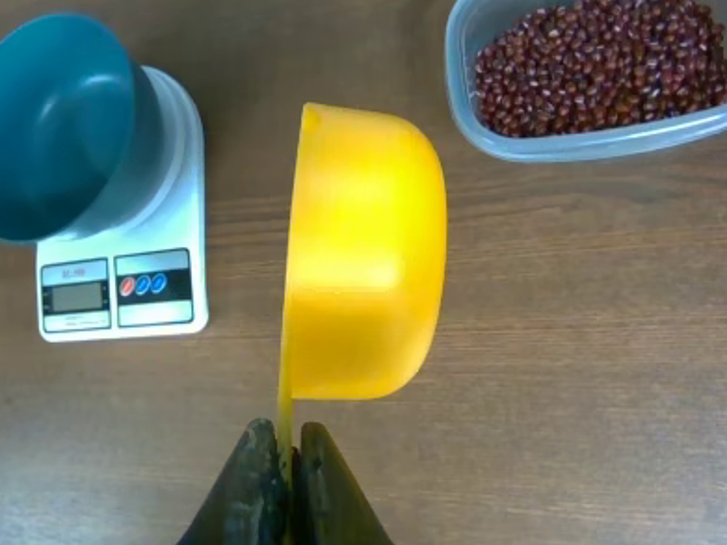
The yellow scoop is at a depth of 10.1 centimetres.
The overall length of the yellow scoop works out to 5.1 centimetres.
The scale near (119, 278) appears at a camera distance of 47.0 centimetres.
